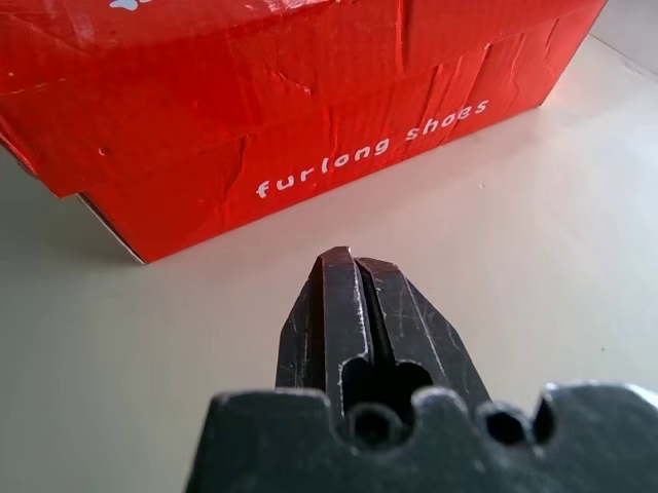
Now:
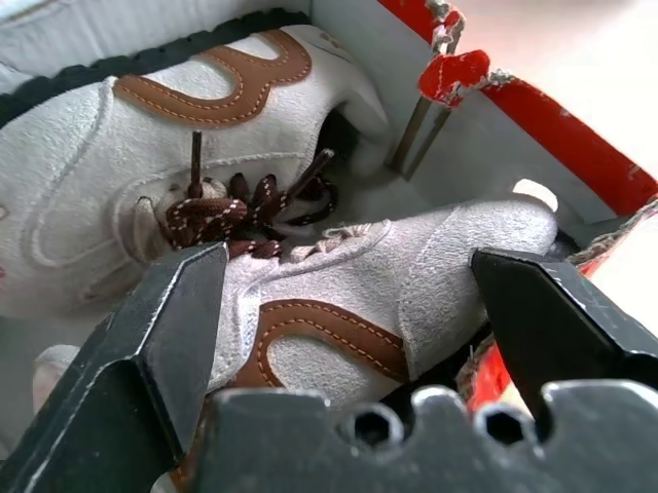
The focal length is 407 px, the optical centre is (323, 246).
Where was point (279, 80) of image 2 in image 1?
out of view
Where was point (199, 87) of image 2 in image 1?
out of view
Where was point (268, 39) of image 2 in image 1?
out of view
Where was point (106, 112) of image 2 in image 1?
out of view
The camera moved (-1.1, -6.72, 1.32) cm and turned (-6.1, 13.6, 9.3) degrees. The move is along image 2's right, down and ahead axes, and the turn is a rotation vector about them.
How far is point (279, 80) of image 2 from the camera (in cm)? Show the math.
Same point in image 1: out of view, so can't triangulate
Estimated depth ≈ 14.0 cm
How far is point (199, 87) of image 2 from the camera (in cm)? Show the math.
Same point in image 1: out of view, so can't triangulate
Estimated depth ≈ 13.0 cm
